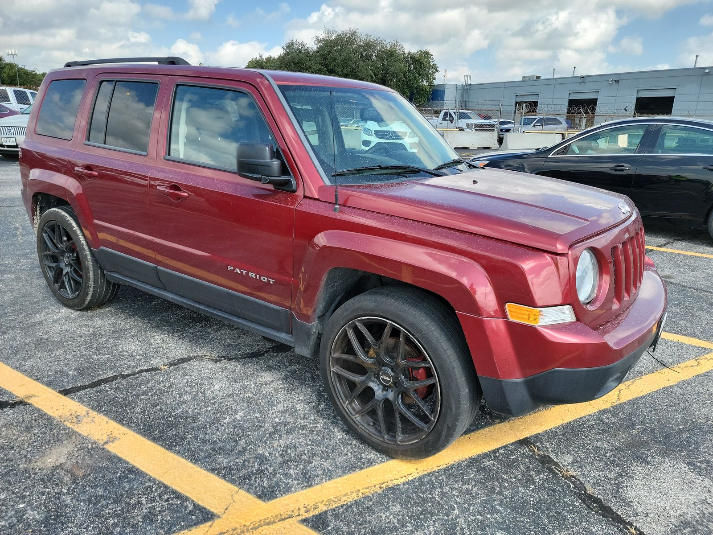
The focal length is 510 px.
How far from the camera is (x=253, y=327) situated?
3.10m

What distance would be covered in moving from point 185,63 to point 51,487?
2.77 m

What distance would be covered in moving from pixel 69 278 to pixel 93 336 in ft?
2.38

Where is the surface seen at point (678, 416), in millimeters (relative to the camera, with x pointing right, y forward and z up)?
(1888, 3012, -873)

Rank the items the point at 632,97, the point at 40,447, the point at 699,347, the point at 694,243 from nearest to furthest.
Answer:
1. the point at 40,447
2. the point at 699,347
3. the point at 694,243
4. the point at 632,97

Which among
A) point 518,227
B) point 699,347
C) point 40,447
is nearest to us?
point 518,227

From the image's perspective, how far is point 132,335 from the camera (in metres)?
3.93

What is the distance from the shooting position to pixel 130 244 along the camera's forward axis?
3637mm

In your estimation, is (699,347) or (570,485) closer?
(570,485)

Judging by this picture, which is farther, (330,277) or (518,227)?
(330,277)

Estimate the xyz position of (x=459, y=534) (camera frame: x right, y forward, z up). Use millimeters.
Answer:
(433, 2158, -1121)

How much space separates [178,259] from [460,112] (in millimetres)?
29225

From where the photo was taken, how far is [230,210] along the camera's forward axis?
2955mm

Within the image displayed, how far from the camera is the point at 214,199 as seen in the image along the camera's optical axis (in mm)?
3020

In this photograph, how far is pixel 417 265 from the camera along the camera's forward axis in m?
2.29

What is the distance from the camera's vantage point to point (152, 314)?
436 centimetres

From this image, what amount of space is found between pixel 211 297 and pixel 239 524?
146 cm

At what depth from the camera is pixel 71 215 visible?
4098 millimetres

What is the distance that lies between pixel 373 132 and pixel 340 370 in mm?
1500

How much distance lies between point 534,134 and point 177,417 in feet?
64.0

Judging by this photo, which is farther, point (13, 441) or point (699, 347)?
point (699, 347)

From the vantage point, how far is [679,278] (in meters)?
5.45

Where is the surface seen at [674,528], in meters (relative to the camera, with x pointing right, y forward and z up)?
(1.36, 2.20, -1.12)
